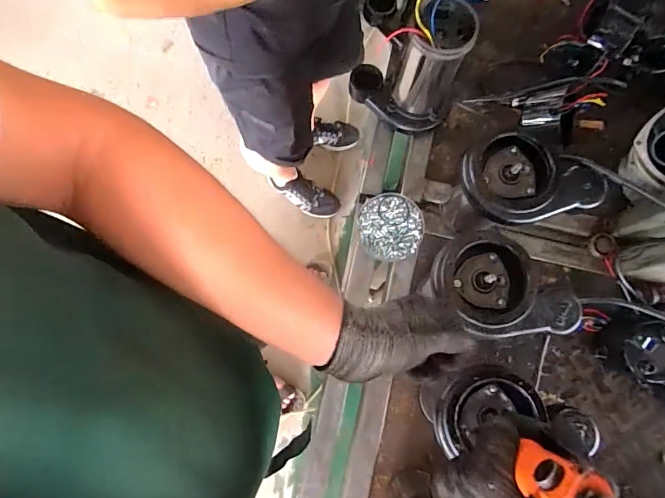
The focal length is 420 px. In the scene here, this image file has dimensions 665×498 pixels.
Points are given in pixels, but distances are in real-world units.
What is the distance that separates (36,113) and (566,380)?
0.72 m

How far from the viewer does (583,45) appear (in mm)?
744

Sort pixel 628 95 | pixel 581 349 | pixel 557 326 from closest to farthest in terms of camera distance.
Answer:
pixel 557 326 → pixel 581 349 → pixel 628 95

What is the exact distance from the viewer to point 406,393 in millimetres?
636

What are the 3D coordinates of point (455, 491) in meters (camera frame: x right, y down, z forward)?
(0.094, 0.185, 0.317)

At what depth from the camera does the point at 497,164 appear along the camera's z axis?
540mm

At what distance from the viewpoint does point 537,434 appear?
338mm

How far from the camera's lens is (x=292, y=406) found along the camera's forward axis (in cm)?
133.6

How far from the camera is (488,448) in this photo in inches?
12.47

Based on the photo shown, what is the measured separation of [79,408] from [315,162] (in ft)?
4.62

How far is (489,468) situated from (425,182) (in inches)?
18.90

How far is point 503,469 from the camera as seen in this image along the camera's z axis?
306 mm

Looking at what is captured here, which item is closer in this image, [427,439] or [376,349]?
[376,349]

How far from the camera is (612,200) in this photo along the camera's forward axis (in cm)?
68.5

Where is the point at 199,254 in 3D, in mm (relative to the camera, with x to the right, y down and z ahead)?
(-99, 4, 312)

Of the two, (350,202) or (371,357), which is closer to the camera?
(371,357)

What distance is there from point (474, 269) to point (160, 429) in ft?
1.26

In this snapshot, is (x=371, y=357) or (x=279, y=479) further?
(x=279, y=479)

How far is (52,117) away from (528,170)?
0.50 meters

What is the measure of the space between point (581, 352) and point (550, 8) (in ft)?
2.06

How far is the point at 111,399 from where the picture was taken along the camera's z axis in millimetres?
237

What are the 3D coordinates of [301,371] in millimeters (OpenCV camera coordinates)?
(-105, 415, 1412)

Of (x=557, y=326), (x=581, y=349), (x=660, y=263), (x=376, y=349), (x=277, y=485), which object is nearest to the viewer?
(x=376, y=349)
